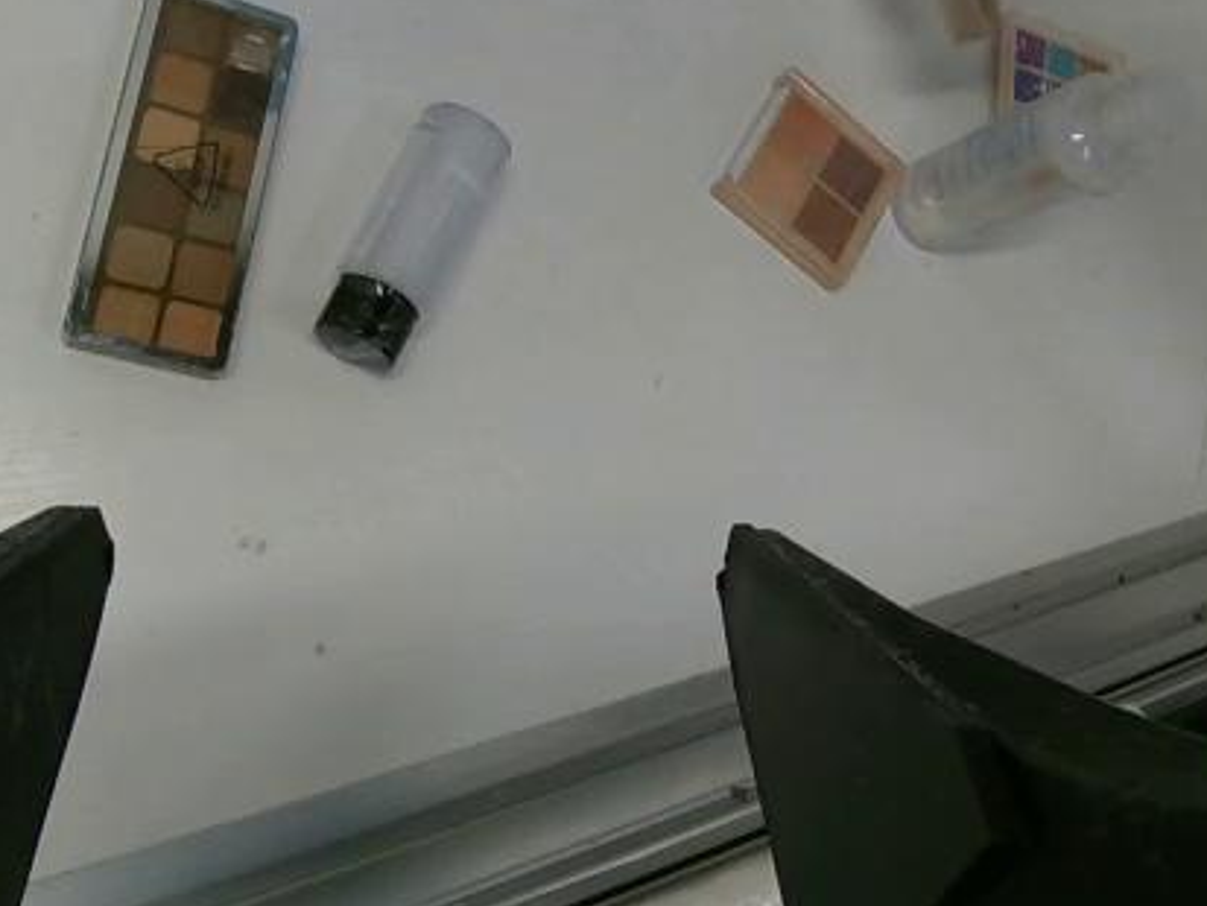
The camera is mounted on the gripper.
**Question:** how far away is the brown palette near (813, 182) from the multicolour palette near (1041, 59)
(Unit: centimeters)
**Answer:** ~15.6 cm

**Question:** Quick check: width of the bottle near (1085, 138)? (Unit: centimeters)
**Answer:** ~3.5 cm

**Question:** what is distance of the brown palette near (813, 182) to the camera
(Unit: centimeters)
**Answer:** ~46.9 cm

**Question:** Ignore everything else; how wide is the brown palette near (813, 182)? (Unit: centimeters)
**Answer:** ~6.6 cm

